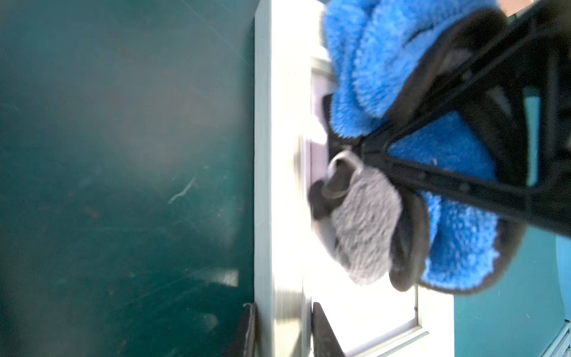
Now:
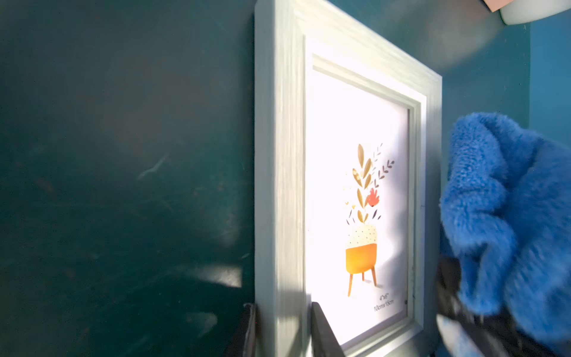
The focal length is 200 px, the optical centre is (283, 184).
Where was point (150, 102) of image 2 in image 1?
[179, 132]
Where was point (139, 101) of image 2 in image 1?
[169, 132]
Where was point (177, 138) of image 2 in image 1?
[202, 164]
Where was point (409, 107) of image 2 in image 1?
hidden
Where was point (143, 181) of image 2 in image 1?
[173, 205]
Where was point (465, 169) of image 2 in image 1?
moved
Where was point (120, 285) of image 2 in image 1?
[153, 301]
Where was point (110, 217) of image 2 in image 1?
[145, 239]
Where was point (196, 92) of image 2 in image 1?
[219, 120]
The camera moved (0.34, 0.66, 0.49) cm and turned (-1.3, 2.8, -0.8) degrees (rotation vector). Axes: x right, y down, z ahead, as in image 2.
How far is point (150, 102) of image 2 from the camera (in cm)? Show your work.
Same point in image 1: (179, 132)
Lens distortion: small
Without the rotation = (179, 132) rotated by (1.3, -2.8, 0.8) degrees = (166, 124)
Disparity in y = 124 - 102 = 22 px
Pixels from centre = 124 - 184 = -60 px
Depth = (focal length * move down - pixels from centre * move ahead) / disparity = (200 * 0.66 - (-60) * 0.49) / 22 = (132 - (-29.4)) / 22 = 161.4 / 22 = 7.3 cm
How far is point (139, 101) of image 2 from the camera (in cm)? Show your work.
Same point in image 1: (169, 132)
Lens distortion: small
Without the rotation = (169, 132) rotated by (1.3, -2.8, 0.8) degrees = (156, 124)
Disparity in y = 124 - 101 = 23 px
Pixels from centre = 124 - 184 = -60 px
Depth = (focal length * move down - pixels from centre * move ahead) / disparity = (200 * 0.66 - (-60) * 0.49) / 23 = (132 - (-29.4)) / 23 = 161.4 / 23 = 7.0 cm
